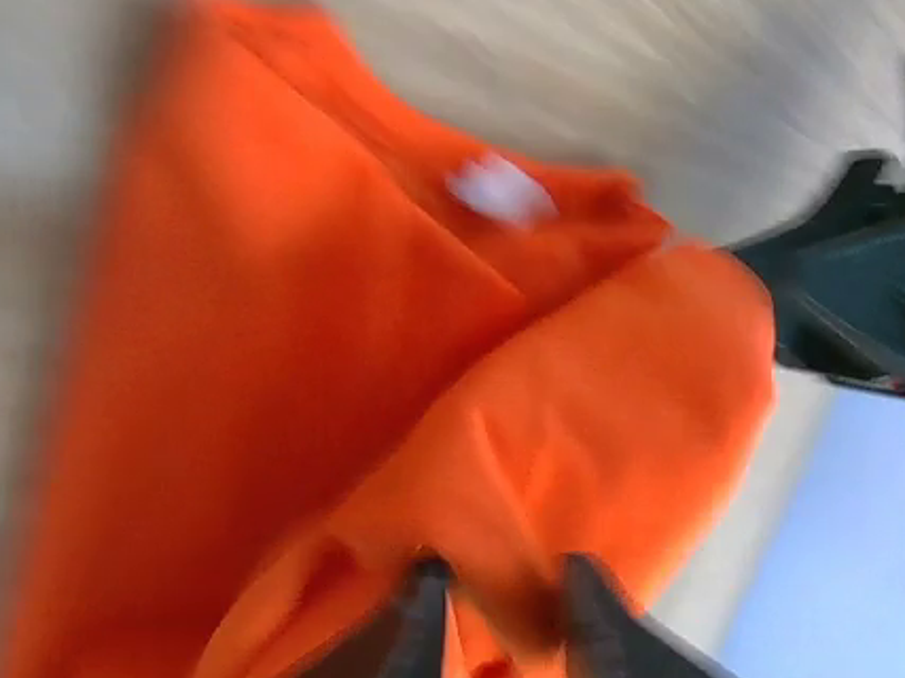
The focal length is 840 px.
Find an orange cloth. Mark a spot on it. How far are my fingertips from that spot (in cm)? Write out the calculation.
Where the fingertips would meet: at (508, 556), depth ≈ 14.9 cm
Orange cloth: at (335, 376), depth ≈ 21.6 cm
Ahead = object depth - fingertip depth = 21.6 - 14.9 = 6.7 cm
Right of the fingertips ≈ -4.6 cm
Down from the fingertips ≈ -3.8 cm
Straight-line distance = √(ahead² + right² + down²) = √(6.7² + (-4.6)² + (-3.8)²) = 9.0 cm
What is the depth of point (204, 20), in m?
0.162
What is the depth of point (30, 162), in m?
0.152
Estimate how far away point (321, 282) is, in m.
0.206
